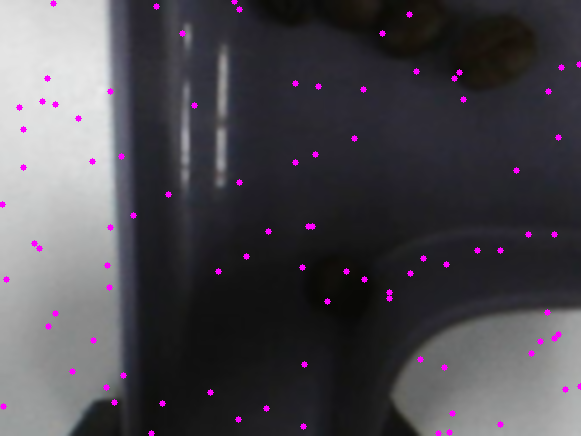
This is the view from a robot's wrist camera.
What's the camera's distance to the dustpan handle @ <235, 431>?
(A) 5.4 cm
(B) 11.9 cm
B
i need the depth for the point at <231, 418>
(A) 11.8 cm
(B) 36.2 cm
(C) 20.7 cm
A
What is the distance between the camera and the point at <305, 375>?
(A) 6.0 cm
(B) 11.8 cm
B
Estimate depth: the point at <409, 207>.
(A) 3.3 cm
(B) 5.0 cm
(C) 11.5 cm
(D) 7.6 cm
C
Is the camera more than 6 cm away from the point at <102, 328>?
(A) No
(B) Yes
B
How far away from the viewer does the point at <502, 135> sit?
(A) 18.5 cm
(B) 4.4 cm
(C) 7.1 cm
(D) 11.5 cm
D
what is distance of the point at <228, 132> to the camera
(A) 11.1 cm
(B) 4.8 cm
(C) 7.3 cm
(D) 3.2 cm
A
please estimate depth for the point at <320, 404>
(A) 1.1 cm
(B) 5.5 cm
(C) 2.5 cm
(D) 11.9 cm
D
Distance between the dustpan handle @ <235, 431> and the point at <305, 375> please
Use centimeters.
1.3 cm
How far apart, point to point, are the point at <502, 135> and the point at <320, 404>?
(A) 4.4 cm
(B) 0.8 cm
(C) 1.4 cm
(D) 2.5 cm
A
